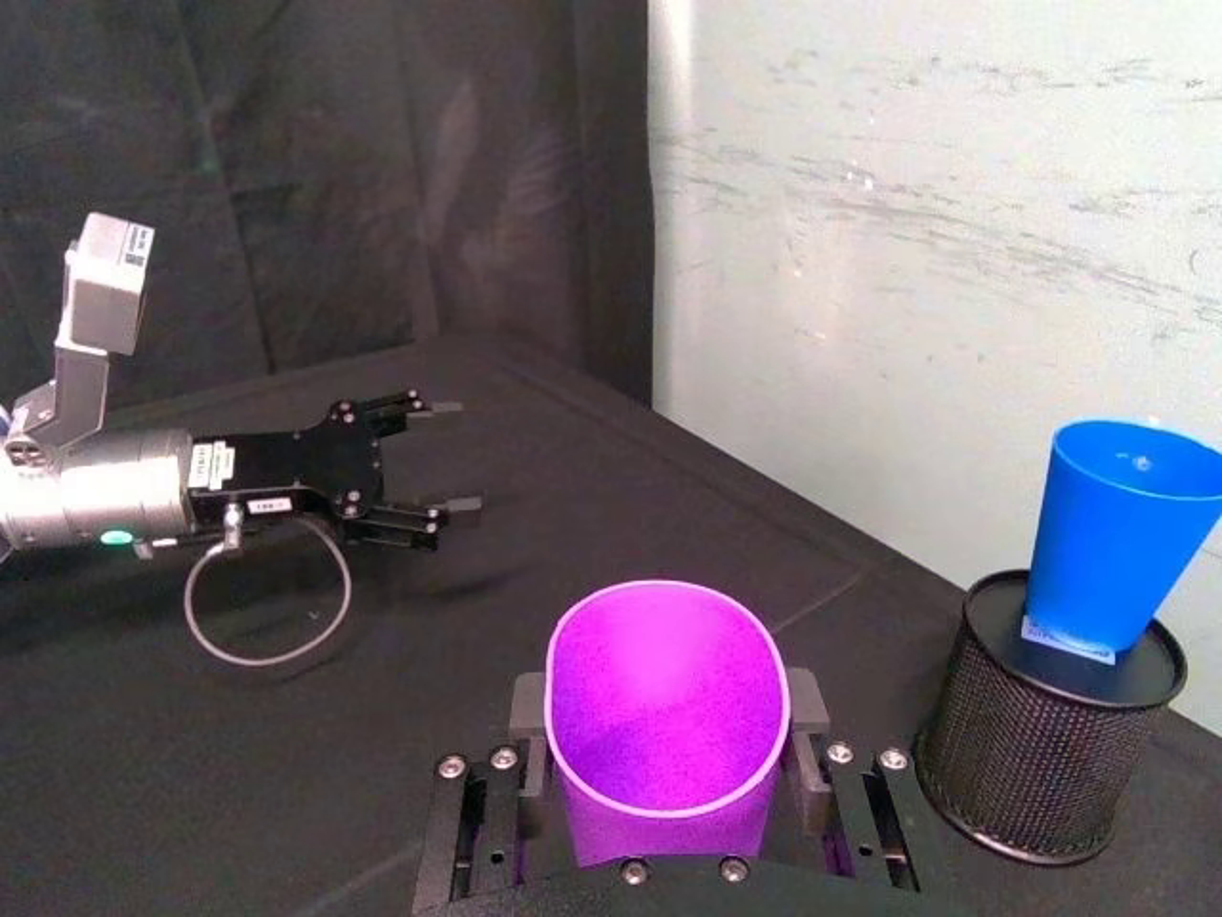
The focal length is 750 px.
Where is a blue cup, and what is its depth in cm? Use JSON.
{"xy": [1131, 511], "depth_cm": 26.9}
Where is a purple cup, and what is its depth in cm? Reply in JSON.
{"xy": [669, 692], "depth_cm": 17.4}
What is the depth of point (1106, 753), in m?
0.292
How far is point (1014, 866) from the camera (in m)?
0.325
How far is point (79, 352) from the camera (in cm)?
30.6
